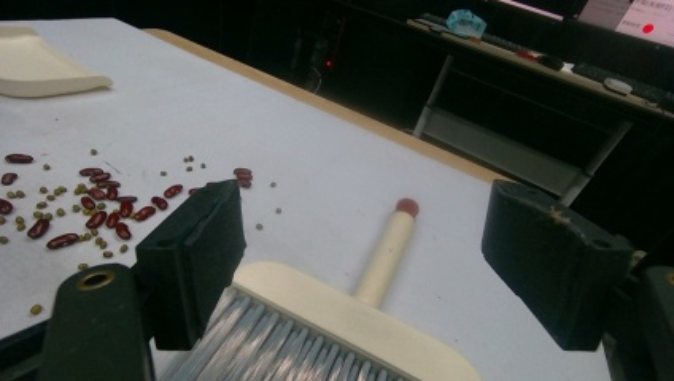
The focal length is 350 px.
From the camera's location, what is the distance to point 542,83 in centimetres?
101.6

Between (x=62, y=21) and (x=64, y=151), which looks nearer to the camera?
(x=64, y=151)

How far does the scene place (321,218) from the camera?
0.31 metres

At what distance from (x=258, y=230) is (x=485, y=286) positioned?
0.19 meters

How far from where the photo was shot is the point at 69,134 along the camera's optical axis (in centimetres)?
31.3

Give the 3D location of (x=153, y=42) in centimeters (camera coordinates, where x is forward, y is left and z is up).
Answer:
(56.8, 30.3, 24.6)

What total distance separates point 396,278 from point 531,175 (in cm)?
162.6

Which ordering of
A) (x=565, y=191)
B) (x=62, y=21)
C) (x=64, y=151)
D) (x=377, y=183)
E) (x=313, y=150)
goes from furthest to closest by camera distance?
1. (x=565, y=191)
2. (x=62, y=21)
3. (x=313, y=150)
4. (x=377, y=183)
5. (x=64, y=151)

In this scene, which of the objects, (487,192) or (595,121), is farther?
(595,121)

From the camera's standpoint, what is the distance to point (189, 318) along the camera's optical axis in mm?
68

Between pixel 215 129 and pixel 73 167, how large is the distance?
0.14 meters

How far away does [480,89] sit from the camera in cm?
157.6

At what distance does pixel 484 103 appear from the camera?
1596 mm

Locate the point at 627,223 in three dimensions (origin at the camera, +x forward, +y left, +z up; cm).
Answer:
(147.6, -125.2, -14.2)

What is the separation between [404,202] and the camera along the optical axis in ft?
1.14

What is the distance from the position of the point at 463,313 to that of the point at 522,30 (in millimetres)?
1539

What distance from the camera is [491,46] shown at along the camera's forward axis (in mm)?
1221
